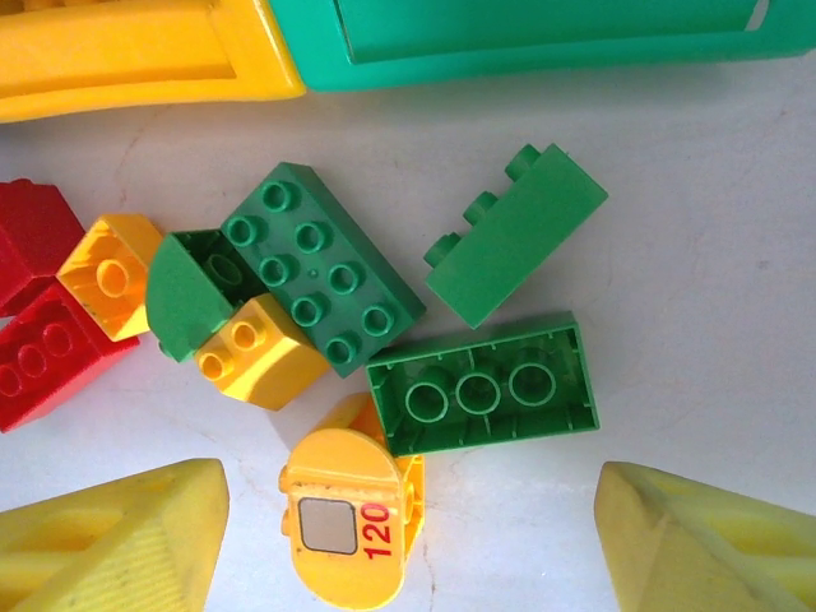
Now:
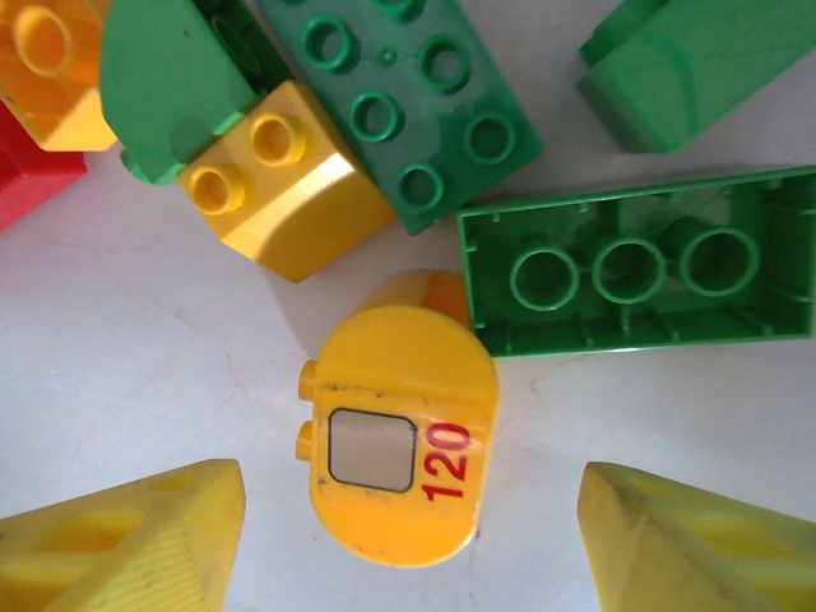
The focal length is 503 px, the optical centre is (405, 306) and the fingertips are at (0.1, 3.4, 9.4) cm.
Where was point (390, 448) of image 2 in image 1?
[339, 523]
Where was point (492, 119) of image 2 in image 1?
[376, 309]
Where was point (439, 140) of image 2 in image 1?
[347, 322]
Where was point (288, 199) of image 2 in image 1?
[260, 365]
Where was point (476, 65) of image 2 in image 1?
[363, 276]
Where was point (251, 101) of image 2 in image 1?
[232, 312]
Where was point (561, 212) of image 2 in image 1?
[429, 360]
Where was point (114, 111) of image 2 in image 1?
[153, 321]
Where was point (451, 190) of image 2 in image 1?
[360, 351]
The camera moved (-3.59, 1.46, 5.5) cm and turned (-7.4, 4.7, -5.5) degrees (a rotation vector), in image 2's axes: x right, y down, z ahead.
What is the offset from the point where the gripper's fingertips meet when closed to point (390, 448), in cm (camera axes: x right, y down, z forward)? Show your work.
In image 1: (339, 523)
Lens distortion: small
Corrected for the turn = (339, 523) rotated by (7.4, -4.7, 5.5) degrees = (283, 443)
Parallax in x = 283 - 390 = -107 px
Pixels from centre = 283 - 405 = -122 px
Depth = (focal length * move right - pixels from centre * move ahead) / parallax = (503 * (-3.59) - (-122) * 5.5) / (-107) = (-1805.77 - (-671)) / (-107) = -1134.77 / (-107) = 10.6 cm
Right of the camera = (x - centre x) * depth / focal length = (390 - 405) * 10.6 / 503 = -0.3 cm
Down from the camera = (y - centre y) * depth / focal length = (448 - 306) * 10.6 / 503 = 3.0 cm
Offset = (right, down, depth) - fingertips = (-0.3, 3.0, 10.6) - (0.1, 3.4, 9.4) = (-0.4, -0.4, 1.2) cm
Would the fingertips close on that exact spot? maybe
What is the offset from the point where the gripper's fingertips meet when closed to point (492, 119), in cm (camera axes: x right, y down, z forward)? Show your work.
In image 1: (376, 309)
Lens distortion: small
Corrected for the turn = (376, 309) rotated by (7.4, -4.7, 5.5) degrees = (337, 239)
Parallax in x = 337 - 492 = -155 px
Pixels from centre = 337 - 405 = -68 px
Depth = (focal length * move right - pixels from centre * move ahead) / parallax = (503 * (-3.59) - (-68) * 5.5) / (-155) = (-1805.77 - (-374)) / (-155) = -1431.77 / (-155) = 9.2 cm
Right of the camera = (x - centre x) * depth / focal length = (492 - 405) * 9.2 / 503 = 1.6 cm
Down from the camera = (y - centre y) * depth / focal length = (119 - 306) * 9.2 / 503 = -3.4 cm
Offset = (right, down, depth) - fingertips = (1.6, -3.4, 9.2) - (0.1, 3.4, 9.4) = (1.5, -6.8, -0.2) cm
Would the fingertips close on that exact spot? no
